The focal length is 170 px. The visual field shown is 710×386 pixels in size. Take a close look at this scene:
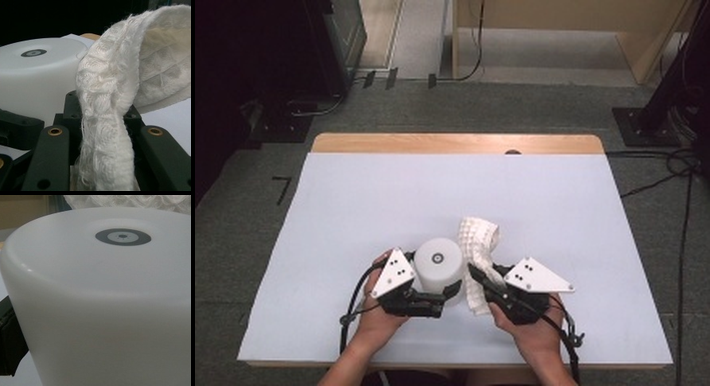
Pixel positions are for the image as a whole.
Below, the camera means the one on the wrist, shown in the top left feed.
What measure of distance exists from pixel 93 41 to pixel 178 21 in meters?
0.50

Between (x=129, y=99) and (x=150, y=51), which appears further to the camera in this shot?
(x=150, y=51)

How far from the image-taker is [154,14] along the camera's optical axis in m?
0.08

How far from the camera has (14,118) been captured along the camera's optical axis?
0.11 meters

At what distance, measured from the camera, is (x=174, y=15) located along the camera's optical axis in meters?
0.09

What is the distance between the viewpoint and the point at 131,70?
0.08 metres

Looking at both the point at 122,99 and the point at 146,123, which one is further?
the point at 146,123

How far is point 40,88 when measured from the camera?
11.3cm

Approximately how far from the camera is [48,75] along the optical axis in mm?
112

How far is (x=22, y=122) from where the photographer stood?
10.8cm

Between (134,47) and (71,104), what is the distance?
0.04 m

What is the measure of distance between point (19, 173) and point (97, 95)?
0.04 meters

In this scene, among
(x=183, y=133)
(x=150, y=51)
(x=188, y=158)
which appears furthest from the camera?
(x=183, y=133)

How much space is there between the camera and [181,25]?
93mm

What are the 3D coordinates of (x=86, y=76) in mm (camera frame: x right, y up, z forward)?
(-5, 9, 83)

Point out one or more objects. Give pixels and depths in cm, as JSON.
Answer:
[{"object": "cloth", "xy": [151, 59], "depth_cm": 11.0}, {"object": "cup", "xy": [28, 79], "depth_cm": 10.8}]

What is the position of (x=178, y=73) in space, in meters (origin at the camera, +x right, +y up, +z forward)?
(0.051, 0.014, 0.111)

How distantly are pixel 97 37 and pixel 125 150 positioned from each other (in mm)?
623
